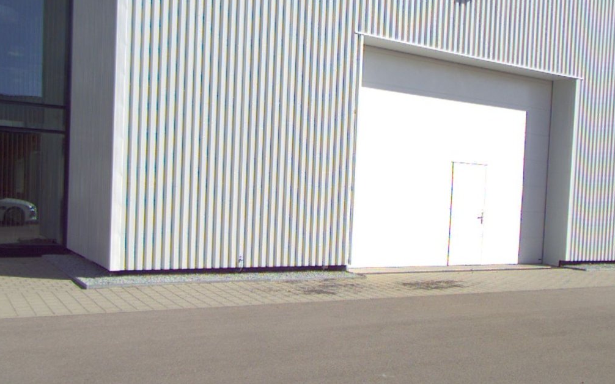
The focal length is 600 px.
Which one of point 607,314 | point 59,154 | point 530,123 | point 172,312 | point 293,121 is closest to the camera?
point 172,312

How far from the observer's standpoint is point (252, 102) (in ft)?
34.2

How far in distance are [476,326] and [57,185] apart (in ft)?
31.2

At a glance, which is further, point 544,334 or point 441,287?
point 441,287

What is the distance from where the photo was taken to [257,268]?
10.6 metres

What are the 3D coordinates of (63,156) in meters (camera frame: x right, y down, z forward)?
(-5.14, -0.72, 12.34)

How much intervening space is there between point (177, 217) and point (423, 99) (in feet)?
20.8

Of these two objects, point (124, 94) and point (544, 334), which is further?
point (124, 94)

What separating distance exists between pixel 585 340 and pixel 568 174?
871cm

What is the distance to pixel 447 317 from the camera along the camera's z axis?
7.95 m

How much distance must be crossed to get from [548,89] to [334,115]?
6990 mm

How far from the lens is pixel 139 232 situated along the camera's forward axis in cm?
939

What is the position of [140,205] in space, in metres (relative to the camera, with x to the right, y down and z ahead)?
(-2.67, 0.21, 9.37)

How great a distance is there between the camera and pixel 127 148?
30.4 feet

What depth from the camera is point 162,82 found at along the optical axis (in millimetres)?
9525

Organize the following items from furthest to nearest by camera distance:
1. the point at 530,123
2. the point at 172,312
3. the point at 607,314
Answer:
the point at 530,123, the point at 607,314, the point at 172,312

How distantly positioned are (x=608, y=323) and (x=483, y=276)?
3.43 metres

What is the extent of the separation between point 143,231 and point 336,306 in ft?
11.1

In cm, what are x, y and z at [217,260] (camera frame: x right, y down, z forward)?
(-154, 113, 1012)

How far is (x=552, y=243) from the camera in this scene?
50.1 feet

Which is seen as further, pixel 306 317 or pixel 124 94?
pixel 124 94

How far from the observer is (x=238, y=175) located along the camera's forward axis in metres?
10.3

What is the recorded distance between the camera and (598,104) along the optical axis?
1564cm
